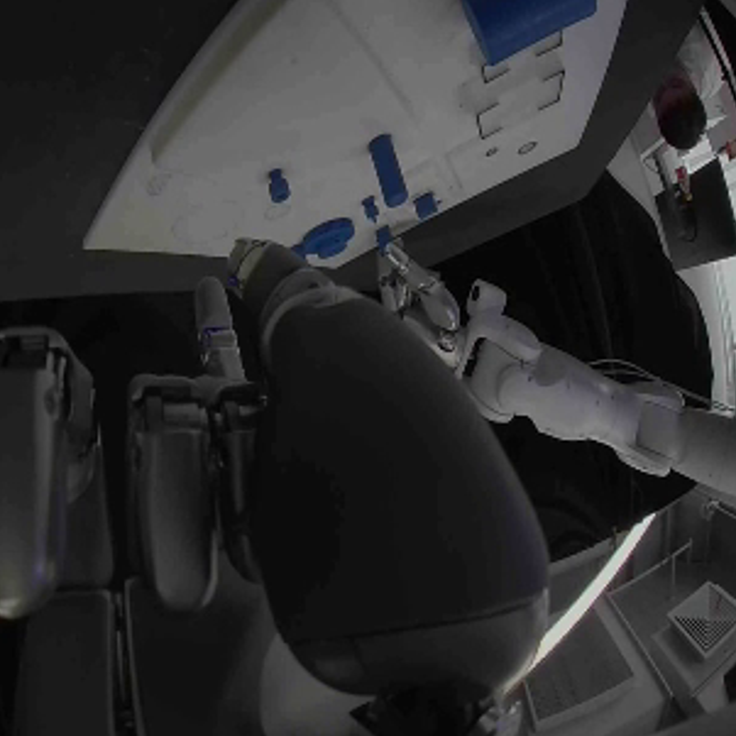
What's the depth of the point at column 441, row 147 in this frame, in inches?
10.5 inches
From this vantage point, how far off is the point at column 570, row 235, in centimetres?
121.9 centimetres
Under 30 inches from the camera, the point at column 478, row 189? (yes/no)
Yes
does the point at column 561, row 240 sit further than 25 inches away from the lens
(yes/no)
Yes
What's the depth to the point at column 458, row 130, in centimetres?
24.6 centimetres
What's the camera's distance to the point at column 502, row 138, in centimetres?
26.8 centimetres
